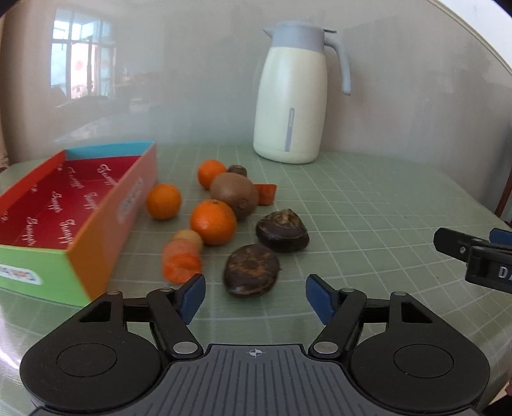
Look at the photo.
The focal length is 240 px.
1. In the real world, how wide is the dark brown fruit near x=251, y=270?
3.9cm
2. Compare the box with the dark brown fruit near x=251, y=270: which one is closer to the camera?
The dark brown fruit
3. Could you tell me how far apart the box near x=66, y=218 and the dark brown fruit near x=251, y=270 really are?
23.3cm
